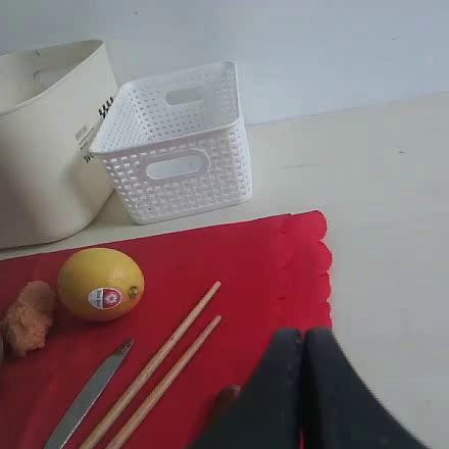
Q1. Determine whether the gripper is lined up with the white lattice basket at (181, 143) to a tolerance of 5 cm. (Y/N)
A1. N.

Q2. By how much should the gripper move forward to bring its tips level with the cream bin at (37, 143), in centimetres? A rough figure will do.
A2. About 36 cm.

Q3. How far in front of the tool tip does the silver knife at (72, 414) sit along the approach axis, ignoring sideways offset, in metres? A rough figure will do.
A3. About 0.17 m.

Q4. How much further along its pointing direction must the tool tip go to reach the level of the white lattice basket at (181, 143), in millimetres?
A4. About 366 mm.

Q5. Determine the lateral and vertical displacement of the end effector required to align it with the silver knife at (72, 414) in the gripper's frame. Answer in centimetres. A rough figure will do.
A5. 15 cm to the left and 16 cm down.

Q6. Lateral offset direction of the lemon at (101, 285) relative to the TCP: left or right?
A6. Left.

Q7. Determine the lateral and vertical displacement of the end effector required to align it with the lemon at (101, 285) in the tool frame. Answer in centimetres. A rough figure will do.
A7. 15 cm to the left and 10 cm down.

